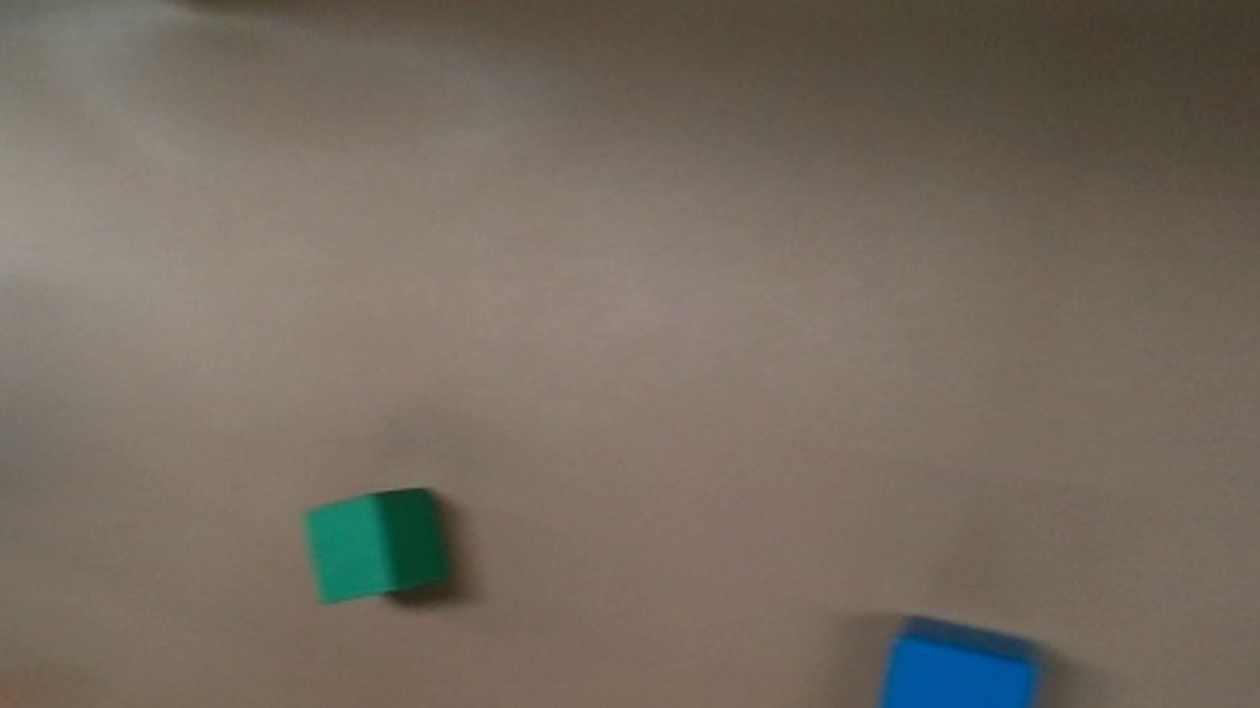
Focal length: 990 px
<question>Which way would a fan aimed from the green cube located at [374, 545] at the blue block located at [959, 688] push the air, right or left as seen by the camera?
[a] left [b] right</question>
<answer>b</answer>
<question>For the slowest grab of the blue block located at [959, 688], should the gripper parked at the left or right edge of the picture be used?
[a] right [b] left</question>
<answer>b</answer>
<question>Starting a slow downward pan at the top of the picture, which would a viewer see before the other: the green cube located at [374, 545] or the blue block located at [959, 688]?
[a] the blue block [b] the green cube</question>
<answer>b</answer>
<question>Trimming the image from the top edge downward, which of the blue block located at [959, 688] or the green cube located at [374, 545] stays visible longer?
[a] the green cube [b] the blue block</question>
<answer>b</answer>
